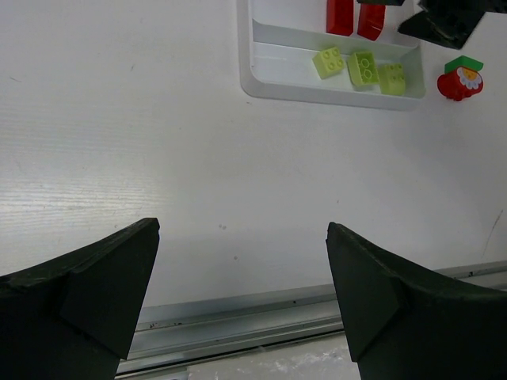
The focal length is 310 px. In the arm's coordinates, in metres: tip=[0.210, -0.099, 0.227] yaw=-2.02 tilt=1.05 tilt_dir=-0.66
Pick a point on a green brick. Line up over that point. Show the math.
Green brick: pixel (328, 61)
Going straight down, the gripper lands at: (184, 231)
Gap right in the picture: about 0.180 m
Gap up in the picture: about 0.229 m
Picture right, in the arm's axes = (cos(yaw), sin(yaw)) = (cos(-2.02), sin(-2.02)) = (-0.434, -0.901)
Picture up, in the arm's axes = (-sin(yaw), cos(yaw)) = (0.901, -0.434)
Move = gap right * picture right + gap up * picture up = 0.180 * (-0.434, -0.901) + 0.229 * (0.901, -0.434) = (0.128, -0.262) m
New position = tip + move = (0.210, -0.099) + (0.128, -0.262) = (0.338, -0.361) m
Distance to move = sqrt(0.128^2 + (-0.262)^2) = 0.292 m
Lined up before the move (within 0.02 m)? 0.292 >= 0.02, so no
